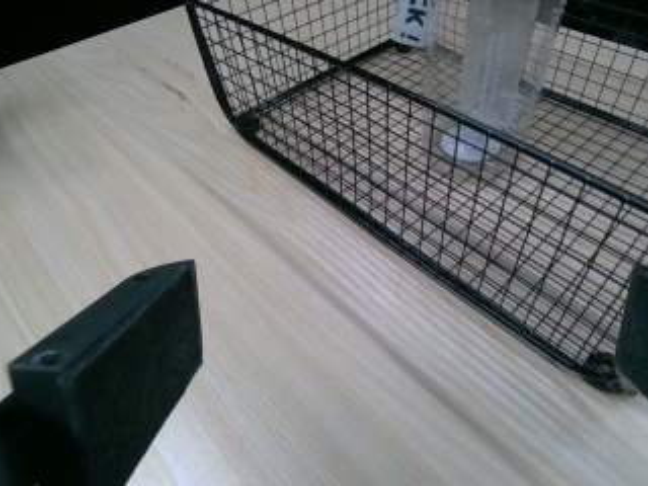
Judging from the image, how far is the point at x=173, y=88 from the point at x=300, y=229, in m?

0.228

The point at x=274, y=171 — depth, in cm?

32.5

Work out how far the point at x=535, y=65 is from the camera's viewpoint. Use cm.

22.8

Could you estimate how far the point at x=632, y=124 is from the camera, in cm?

30.8

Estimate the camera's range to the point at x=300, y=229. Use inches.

11.2

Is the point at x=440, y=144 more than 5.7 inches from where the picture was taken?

yes

